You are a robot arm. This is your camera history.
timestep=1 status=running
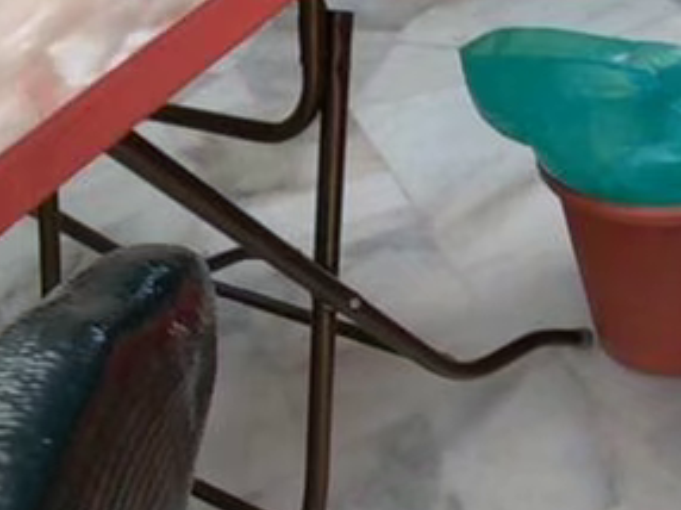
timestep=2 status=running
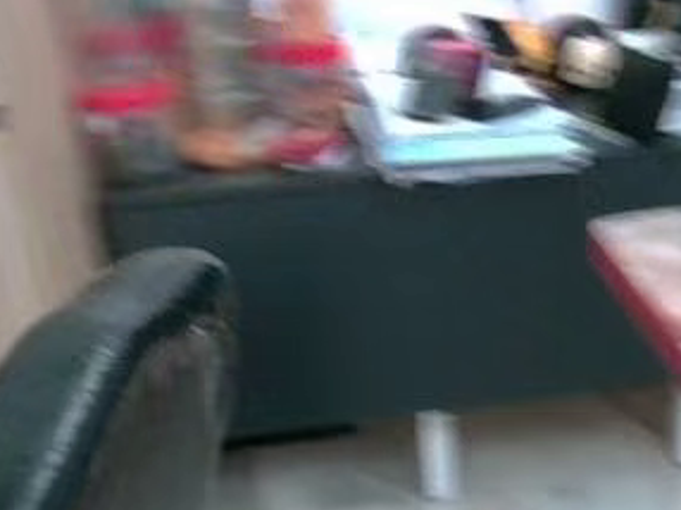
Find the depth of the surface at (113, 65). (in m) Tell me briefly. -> I'd estimate 1.136 m.
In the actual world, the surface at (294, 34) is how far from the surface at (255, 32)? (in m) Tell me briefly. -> It's about 0.101 m.
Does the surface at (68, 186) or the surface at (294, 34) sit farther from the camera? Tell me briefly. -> Probably the surface at (294, 34).
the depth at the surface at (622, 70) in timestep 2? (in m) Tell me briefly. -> Roughly 1.192 m from the viewpoint.
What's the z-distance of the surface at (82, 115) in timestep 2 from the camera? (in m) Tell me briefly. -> Roughly 1.130 m from the viewpoint.
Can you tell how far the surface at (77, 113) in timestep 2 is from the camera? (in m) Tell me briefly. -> That's 1.133 m.
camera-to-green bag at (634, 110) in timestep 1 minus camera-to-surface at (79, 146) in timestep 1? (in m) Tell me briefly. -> By about 0.559 m.
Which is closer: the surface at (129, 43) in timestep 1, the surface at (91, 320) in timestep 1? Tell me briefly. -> The nearer one is the surface at (91, 320) in timestep 1.
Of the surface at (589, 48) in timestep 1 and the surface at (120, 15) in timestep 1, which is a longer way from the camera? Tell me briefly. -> The surface at (589, 48) in timestep 1, I'd say.
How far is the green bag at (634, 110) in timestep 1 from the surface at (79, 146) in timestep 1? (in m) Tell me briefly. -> About 0.655 m.
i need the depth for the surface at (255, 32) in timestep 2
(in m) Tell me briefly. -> 1.164 m, roughly.
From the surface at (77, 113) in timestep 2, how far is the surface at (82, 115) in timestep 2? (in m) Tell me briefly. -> Close to 0.007 m.
